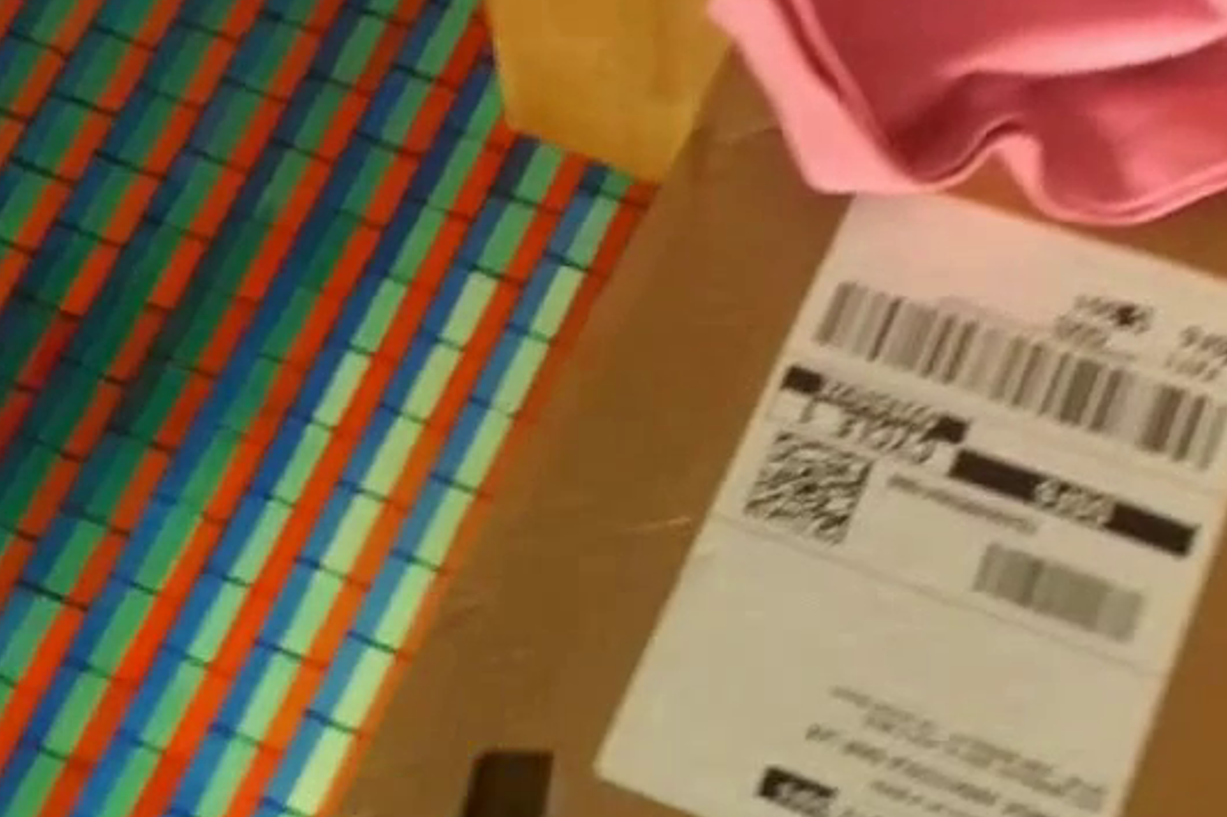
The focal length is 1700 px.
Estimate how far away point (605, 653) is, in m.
0.354
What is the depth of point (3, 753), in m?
0.925
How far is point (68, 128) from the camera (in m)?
1.004
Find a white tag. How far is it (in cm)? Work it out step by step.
Location: (941, 582)
Endpoints: (731, 471), (1184, 635)
Apparent size = √((1184 − 731)² + (635 − 471)²) = 482 px
Real size ≈ 10.0 cm
Depth = focal length × real size / apparent size = 1700 × 10.0 / 482 = 35.3 cm
